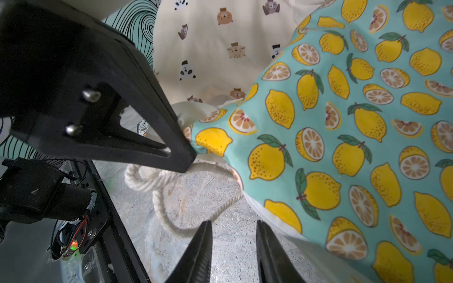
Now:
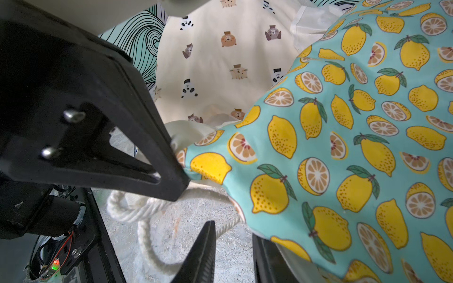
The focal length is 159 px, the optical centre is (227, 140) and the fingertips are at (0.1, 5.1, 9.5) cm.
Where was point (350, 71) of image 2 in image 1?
[349, 39]
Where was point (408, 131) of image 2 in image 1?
[403, 98]
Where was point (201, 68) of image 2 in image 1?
[198, 49]
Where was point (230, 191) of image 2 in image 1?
[230, 161]
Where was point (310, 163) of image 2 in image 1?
[306, 132]
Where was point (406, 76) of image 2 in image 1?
[409, 40]
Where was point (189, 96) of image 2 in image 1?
[187, 78]
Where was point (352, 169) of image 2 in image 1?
[342, 138]
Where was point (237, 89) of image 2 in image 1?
[235, 69]
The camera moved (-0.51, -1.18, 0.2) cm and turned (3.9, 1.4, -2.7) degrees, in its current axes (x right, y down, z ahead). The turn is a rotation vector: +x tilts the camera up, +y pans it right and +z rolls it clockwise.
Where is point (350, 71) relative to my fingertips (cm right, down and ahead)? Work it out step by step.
Same point in image 1: (349, 39)
Lens distortion: small, but non-square pixels can throw off triangulation
Depth by eye ~ 13.8 cm
Right of the camera ~ 10.7 cm
Down from the camera ~ -5.6 cm
From the fingertips = (right, down, depth) - fingertips = (10.7, -5.6, 13.8) - (0.1, 5.1, 9.5) = (10.6, -10.7, 4.3) cm
Between the fingers? no
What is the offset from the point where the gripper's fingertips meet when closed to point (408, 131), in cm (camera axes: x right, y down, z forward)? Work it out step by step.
Same point in image 1: (403, 98)
Lens distortion: small, but non-square pixels can throw off triangulation
Depth by eye ~ 13.0 cm
Right of the camera = (x - centre x) * depth / focal length = (408 - 227) * 13.0 / 159 = 14.8 cm
Down from the camera = (y - centre y) * depth / focal length = (131 - 140) * 13.0 / 159 = -0.7 cm
From the fingertips = (right, down, depth) - fingertips = (14.8, -0.7, 13.0) - (0.1, 5.1, 9.5) = (14.7, -5.8, 3.5) cm
Between the fingers? no
